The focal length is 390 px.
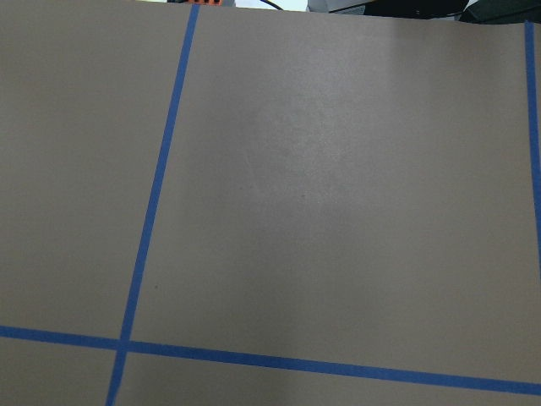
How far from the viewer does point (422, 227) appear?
0.397 m

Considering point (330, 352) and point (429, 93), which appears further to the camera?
point (429, 93)

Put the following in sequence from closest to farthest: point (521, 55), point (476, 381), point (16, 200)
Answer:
1. point (476, 381)
2. point (16, 200)
3. point (521, 55)

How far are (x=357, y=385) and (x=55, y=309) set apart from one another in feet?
0.977

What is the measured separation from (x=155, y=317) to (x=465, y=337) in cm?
29.5

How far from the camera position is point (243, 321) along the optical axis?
14.72 inches

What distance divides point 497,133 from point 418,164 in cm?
9.6

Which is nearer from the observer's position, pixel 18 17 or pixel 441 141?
pixel 441 141

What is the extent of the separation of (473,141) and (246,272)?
0.924 feet

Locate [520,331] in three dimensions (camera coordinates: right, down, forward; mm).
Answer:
(236, 123, 367)

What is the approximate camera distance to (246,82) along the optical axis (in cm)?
44.8

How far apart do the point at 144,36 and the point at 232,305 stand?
13.11 inches

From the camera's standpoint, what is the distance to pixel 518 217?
1.307ft

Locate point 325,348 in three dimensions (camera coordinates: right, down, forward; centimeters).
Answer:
(5.2, 13.8, 36.6)

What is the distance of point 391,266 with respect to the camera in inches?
15.22

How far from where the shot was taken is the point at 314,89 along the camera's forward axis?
444 mm

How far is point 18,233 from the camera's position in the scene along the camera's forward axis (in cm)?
40.2

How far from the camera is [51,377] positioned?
363 millimetres

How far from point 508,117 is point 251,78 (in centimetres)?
29.0

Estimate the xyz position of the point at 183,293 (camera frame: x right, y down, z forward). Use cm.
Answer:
(-8.6, 9.0, 38.3)

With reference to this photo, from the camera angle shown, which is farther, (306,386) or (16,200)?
(16,200)

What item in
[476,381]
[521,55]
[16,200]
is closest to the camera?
[476,381]

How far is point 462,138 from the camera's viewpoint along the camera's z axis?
42.4 cm
